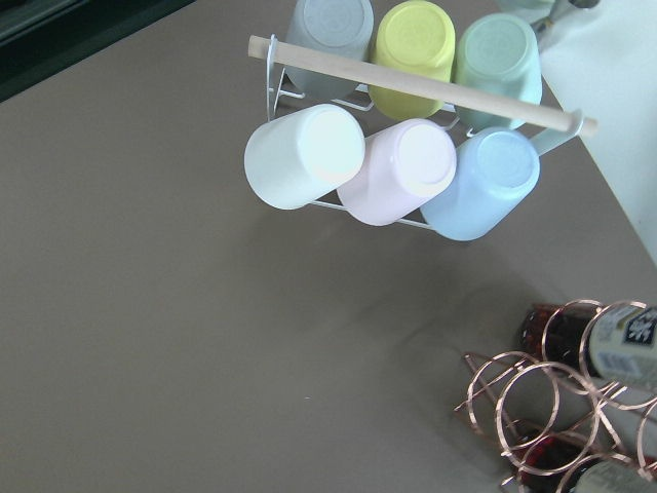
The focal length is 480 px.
Pixel (198, 20) is further than pixel (459, 231) by how much (millimetres)? No need to be exact.
Answer: ~77 millimetres
Which of these is closer to the viewer: pixel (482, 127) or pixel (99, 189)?
Answer: pixel (482, 127)
Which sits further from the lens, pixel (369, 76) or pixel (53, 274)?
Answer: pixel (53, 274)
